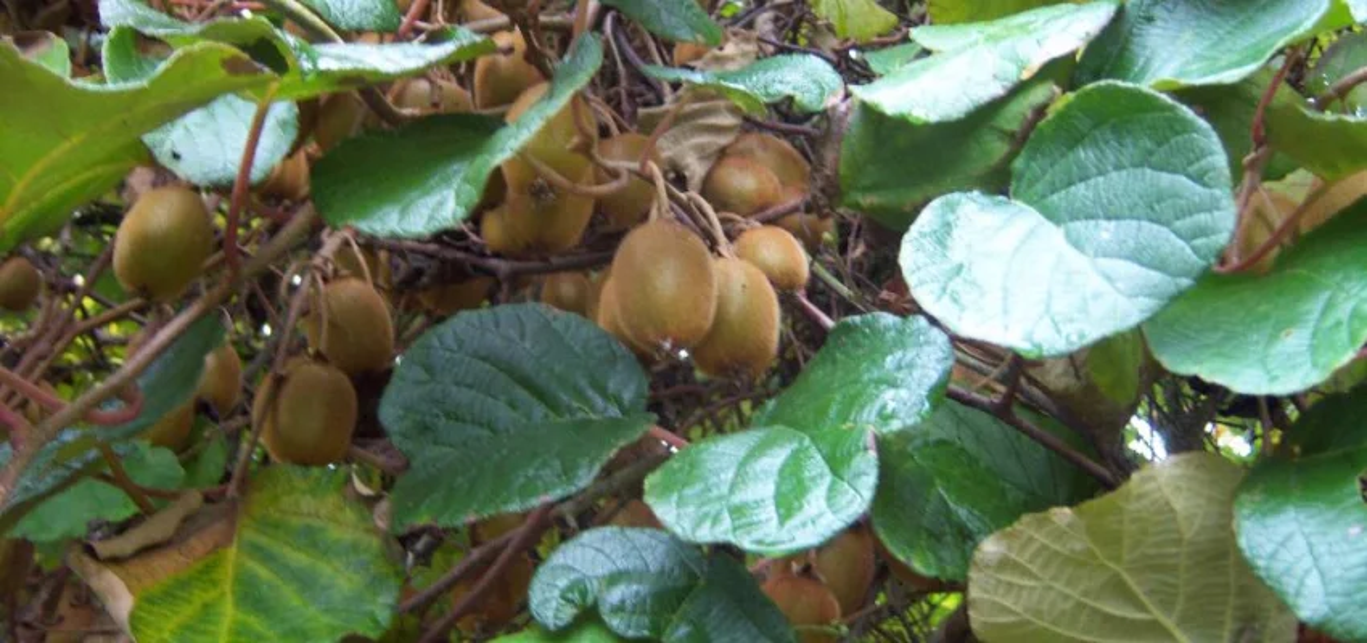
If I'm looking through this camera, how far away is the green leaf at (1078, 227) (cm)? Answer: 75.1 cm.
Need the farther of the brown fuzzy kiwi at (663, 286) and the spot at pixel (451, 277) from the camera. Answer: The spot at pixel (451, 277).
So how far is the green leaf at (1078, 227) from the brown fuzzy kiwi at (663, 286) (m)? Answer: 0.199 m.
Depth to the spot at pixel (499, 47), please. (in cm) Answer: 96.3 cm.
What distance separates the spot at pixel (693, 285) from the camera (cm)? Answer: 86.4 cm.
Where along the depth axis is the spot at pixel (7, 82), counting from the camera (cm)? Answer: 74.9 cm.
